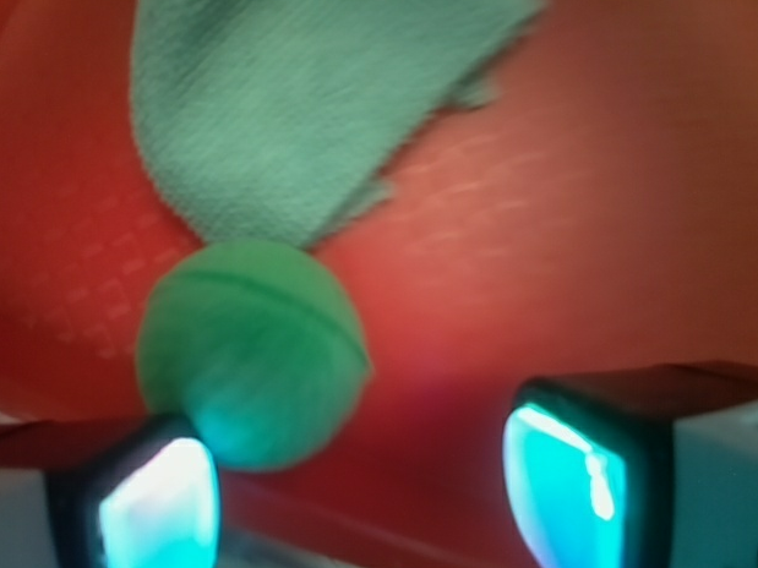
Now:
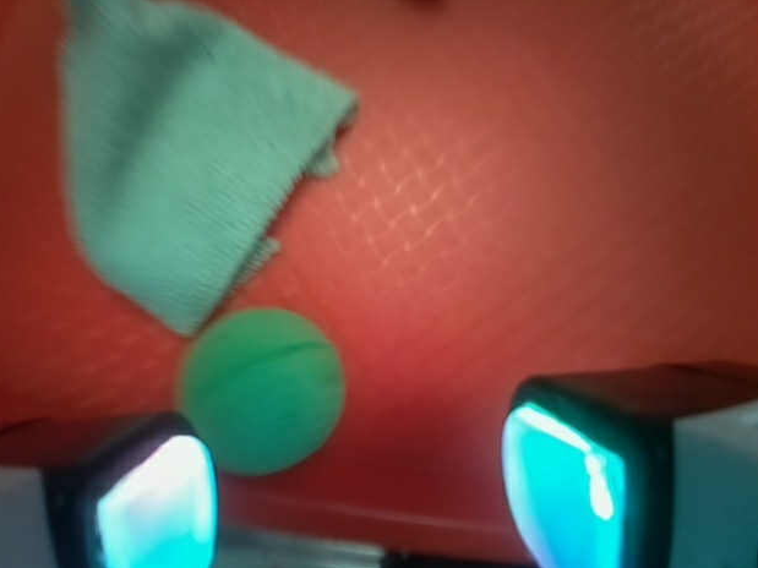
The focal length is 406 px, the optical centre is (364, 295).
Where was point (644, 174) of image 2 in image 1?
out of view
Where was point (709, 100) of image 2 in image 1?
out of view
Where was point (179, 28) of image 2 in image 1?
out of view
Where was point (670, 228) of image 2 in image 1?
out of view
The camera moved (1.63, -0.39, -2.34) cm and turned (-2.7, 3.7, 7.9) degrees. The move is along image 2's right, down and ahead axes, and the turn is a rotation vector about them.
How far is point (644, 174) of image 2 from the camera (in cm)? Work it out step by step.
In image 1: out of view, so can't triangulate
Estimated depth ≈ 13.5 cm
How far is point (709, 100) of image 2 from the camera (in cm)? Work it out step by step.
In image 1: out of view, so can't triangulate
Estimated depth ≈ 13.8 cm
